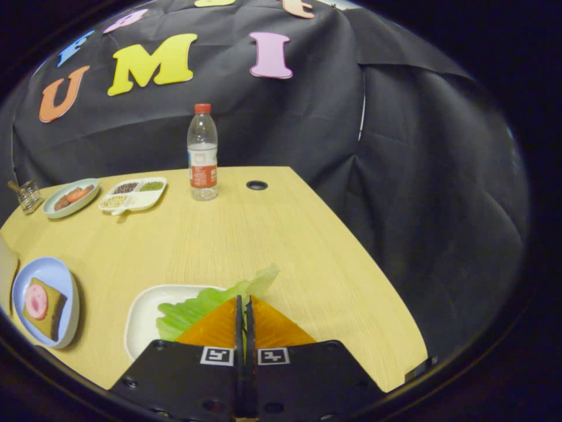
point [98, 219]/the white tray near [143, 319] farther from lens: point [98, 219]
